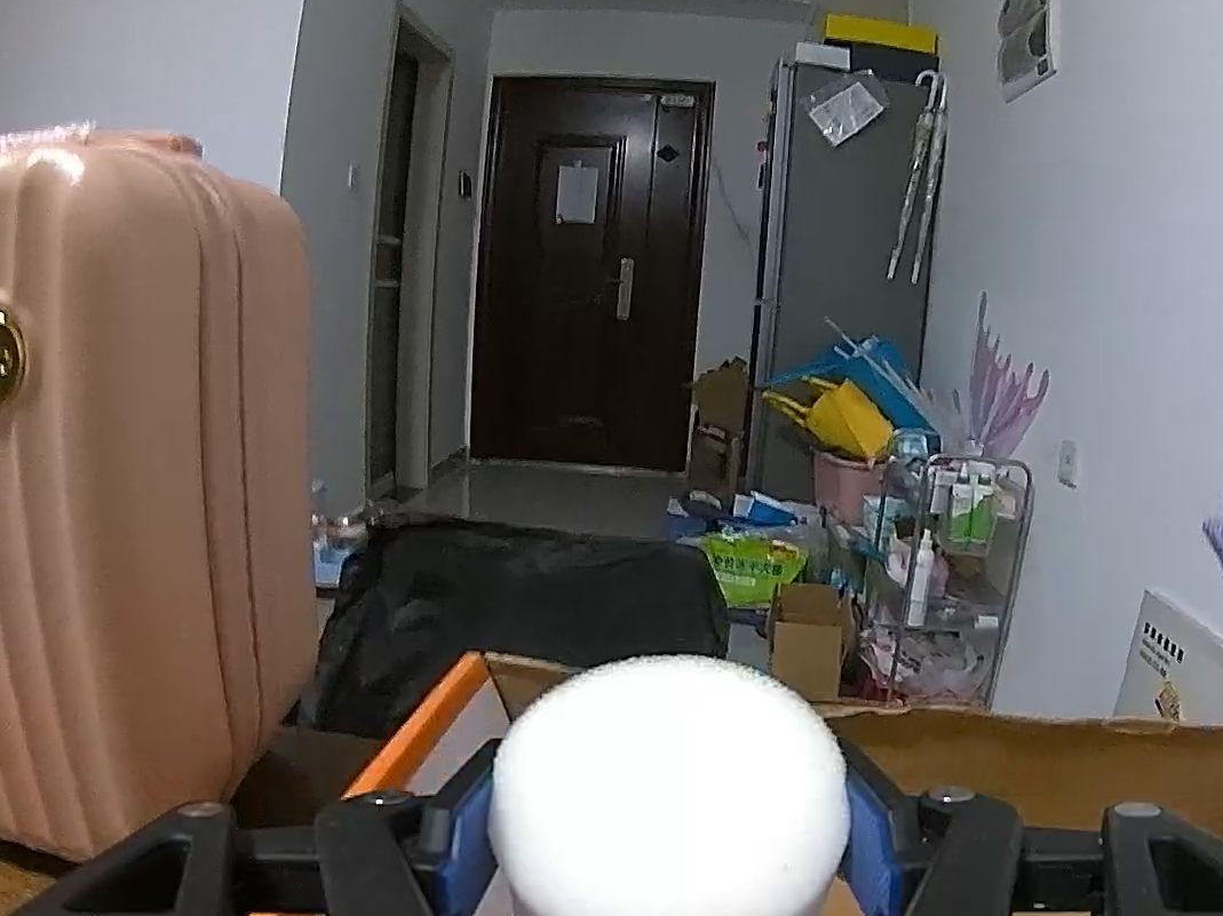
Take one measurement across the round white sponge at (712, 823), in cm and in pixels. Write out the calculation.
Physical span ~ 5.2 cm
Edges: (492, 823), (848, 823)
Apparent span = 848 - 492 = 356 px
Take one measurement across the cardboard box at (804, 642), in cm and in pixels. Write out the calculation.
Physical span ~ 18.5 cm
Edges: (770, 642), (851, 642)
Apparent span = 851 - 770 = 81 px
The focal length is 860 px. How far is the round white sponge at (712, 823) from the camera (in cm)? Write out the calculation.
Depth = focal length * physical span / apparent span = 860 * 5.2 / 356 = 12.6 cm
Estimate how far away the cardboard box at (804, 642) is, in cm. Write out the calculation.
Depth = focal length * physical span / apparent span = 860 * 18.5 / 81 = 196.4 cm
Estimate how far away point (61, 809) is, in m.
0.21
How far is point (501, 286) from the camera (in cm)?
430.8
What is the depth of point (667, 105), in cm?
402.8
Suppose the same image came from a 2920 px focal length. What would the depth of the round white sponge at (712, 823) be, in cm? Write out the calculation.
Depth = focal length * physical span / apparent span = 2920 * 5.2 / 356 = 42.7 cm
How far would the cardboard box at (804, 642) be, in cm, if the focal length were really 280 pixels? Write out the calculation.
Depth = focal length * physical span / apparent span = 280 * 18.5 / 81 = 64.0 cm
